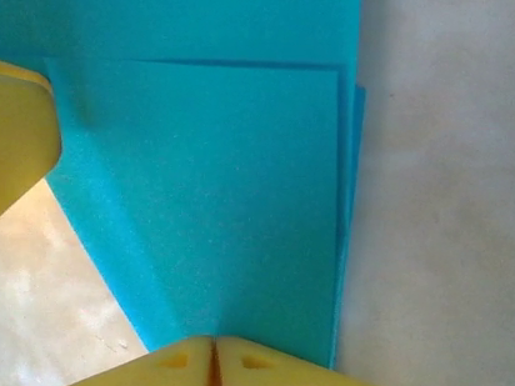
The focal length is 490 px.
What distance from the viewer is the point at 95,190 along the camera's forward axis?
10.1 cm

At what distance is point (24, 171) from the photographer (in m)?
0.083

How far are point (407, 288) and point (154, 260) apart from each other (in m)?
0.048

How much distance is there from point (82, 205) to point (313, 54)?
0.198 ft

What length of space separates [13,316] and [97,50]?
0.078 meters

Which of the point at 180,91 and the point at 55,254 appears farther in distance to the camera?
the point at 55,254

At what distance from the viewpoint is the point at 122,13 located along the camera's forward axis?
0.088 meters

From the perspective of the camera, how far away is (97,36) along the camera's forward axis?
92 mm

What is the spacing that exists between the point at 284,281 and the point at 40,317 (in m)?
0.073

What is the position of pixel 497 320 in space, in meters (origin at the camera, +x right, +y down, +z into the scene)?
(0.032, 0.017, 0.070)

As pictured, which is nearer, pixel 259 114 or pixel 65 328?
pixel 259 114

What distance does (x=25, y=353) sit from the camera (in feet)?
0.419

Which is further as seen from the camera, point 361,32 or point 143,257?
point 143,257

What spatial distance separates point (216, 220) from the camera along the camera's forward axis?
0.087 meters

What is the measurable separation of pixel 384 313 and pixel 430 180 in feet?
0.073

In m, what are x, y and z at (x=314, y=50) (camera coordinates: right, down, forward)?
(0.008, -0.021, 0.073)

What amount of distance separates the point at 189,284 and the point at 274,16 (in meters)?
0.050

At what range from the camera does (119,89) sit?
0.301 feet

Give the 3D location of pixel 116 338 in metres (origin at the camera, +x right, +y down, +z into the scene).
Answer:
(-0.031, 0.032, 0.109)

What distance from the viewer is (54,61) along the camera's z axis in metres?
0.100

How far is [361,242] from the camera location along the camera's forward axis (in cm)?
7.7
